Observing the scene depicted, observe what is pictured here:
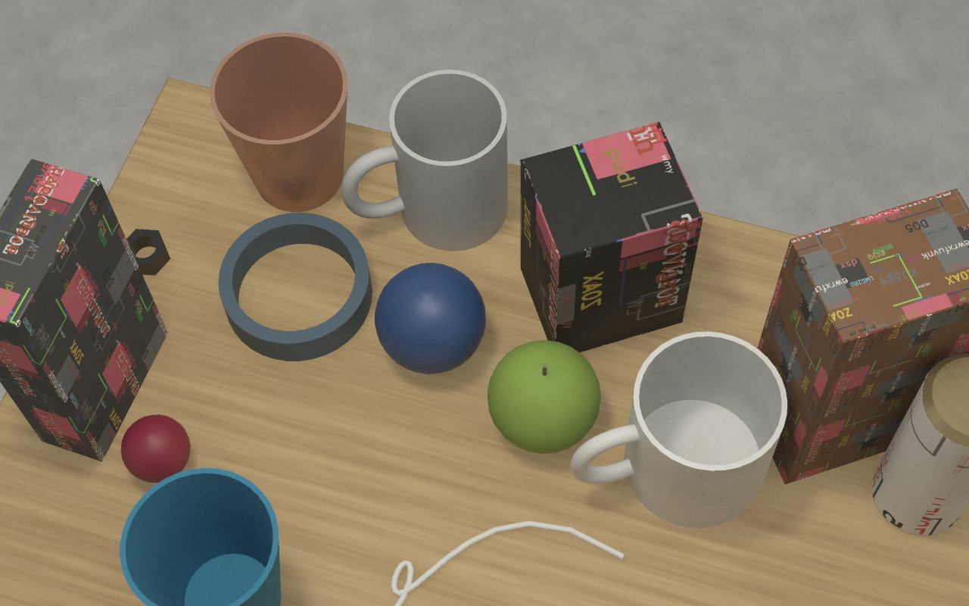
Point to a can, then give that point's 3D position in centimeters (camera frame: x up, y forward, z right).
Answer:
(929, 455), at (-7.9, 77.5, 23.0)

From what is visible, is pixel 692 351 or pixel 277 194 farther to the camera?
pixel 277 194

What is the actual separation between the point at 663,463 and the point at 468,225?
0.703 ft

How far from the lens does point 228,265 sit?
93.0 centimetres

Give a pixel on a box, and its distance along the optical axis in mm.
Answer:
[865, 327], 721 mm

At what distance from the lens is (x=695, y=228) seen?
2.724ft

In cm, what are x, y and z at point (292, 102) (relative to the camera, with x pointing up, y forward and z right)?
(13.0, 97.2, -12.4)

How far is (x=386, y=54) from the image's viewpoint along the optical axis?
1942mm

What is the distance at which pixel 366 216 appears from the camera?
3.076 feet

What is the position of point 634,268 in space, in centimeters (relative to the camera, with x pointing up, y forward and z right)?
(1.9, 84.9, 8.5)

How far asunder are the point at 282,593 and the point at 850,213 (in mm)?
1140

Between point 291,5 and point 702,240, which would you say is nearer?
point 702,240

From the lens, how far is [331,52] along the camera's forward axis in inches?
36.17

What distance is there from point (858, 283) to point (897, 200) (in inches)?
44.72

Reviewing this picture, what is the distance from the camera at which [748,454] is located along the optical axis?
2.897ft

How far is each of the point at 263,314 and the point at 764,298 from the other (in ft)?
1.03

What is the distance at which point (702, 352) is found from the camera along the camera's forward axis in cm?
84.6

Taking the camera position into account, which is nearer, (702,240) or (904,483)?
(904,483)

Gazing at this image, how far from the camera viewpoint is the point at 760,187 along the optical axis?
1.83 metres
